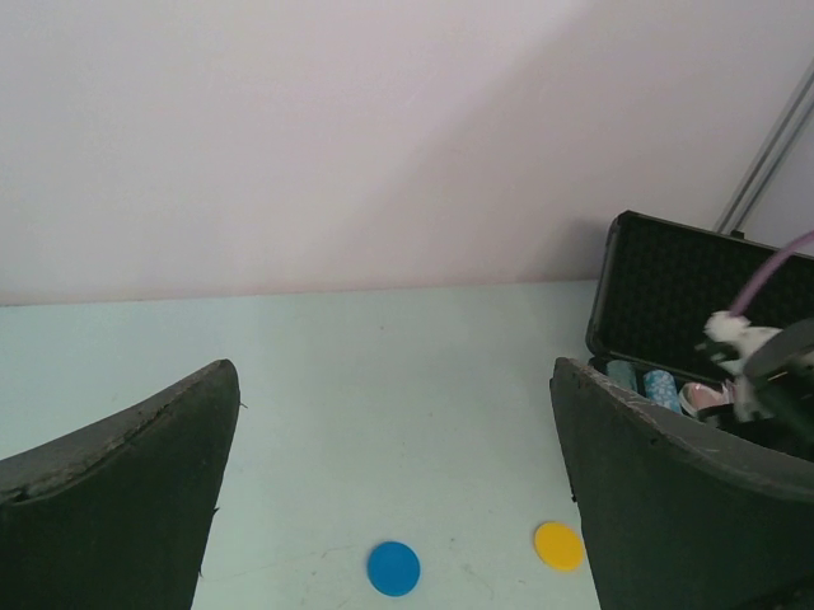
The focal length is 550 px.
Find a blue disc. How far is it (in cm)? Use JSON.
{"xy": [391, 562], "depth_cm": 51.8}
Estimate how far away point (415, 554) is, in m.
0.527
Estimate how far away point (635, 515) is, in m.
0.097
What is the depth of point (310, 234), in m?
0.753
